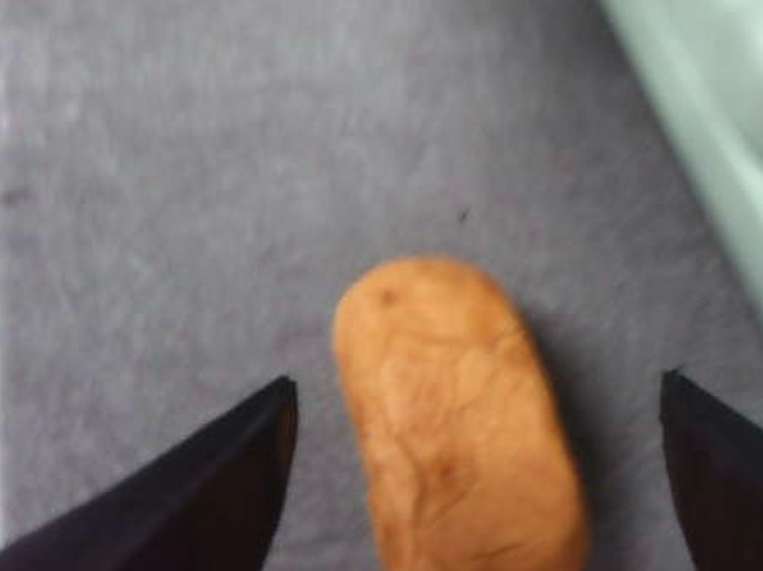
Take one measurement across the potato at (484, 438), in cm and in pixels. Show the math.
Real size ≈ 4.5 cm
Edges: (364, 465), (558, 422)
Size in the image = sqrt((558 - 364)^2 + (465 - 422)^2) = 199 px
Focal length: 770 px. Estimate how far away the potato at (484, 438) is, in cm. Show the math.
Depth = focal length * real size / size in the image = 770 * 4.5 / 199 = 17.4 cm
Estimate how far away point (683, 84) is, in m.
0.21
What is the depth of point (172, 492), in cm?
8.6
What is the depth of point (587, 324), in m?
0.23
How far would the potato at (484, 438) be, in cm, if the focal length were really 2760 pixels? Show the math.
Depth = focal length * real size / size in the image = 2760 * 4.5 / 199 = 62.4 cm
